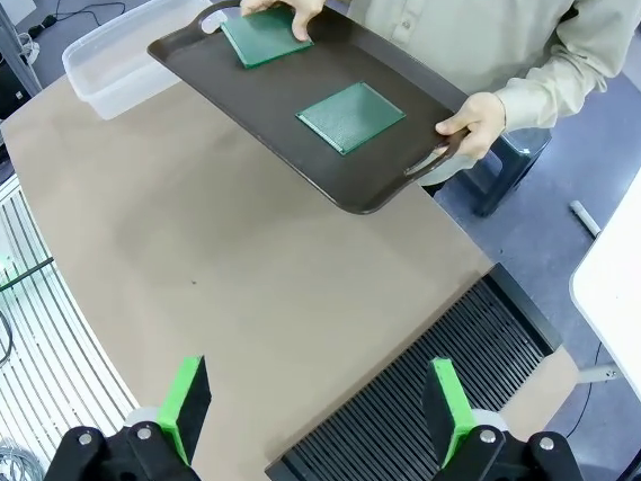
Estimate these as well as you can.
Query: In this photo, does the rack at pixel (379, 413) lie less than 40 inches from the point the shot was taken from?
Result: Yes.
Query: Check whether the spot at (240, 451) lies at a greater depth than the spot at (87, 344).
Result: No.
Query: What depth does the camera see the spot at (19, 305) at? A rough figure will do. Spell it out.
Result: Twenty-eight inches.
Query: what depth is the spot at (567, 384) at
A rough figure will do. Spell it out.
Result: Twenty-four inches.
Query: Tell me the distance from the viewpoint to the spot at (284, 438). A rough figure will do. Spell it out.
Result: Twenty-two inches.
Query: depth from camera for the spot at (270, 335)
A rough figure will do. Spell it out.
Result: Twenty-four inches.
